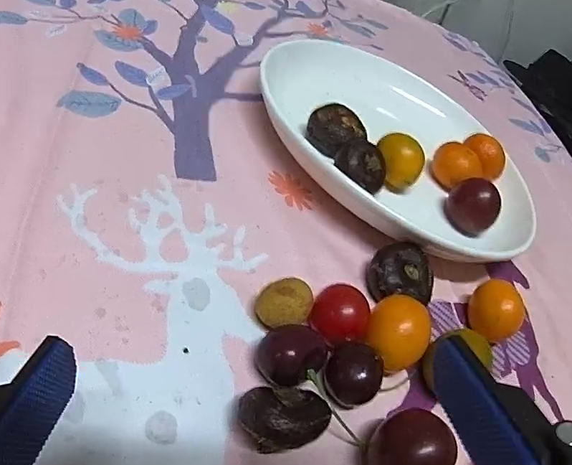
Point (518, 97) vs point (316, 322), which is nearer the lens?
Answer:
Point (316, 322).
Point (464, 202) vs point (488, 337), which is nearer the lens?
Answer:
Point (488, 337).
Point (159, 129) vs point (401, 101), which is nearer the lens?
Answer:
Point (159, 129).
